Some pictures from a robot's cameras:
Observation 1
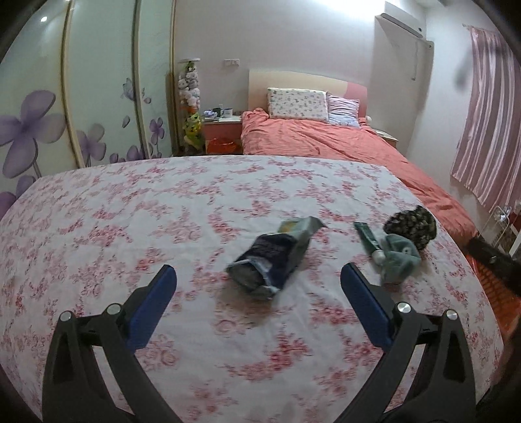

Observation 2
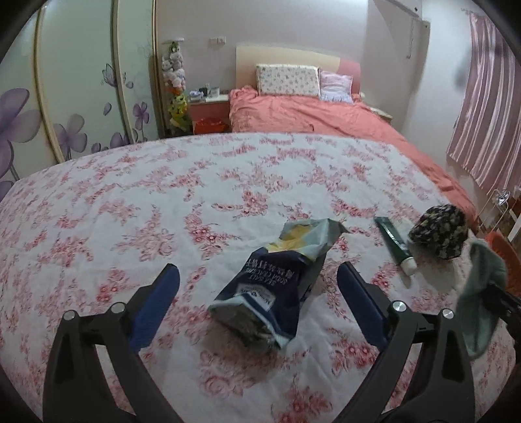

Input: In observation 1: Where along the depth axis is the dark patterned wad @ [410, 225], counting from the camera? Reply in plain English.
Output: 209 millimeters, roughly.
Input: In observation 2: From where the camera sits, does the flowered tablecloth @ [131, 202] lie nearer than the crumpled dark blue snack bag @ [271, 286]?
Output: No.
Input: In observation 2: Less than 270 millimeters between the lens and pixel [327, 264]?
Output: Yes.
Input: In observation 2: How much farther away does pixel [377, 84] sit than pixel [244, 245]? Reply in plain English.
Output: About 1744 millimeters further away.
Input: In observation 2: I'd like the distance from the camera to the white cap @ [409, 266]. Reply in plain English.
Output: The white cap @ [409, 266] sits about 145 millimeters away.
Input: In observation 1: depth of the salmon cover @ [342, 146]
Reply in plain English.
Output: Its depth is about 1386 millimeters.
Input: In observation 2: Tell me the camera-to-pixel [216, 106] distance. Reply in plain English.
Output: It's roughly 1694 millimeters from the lens.
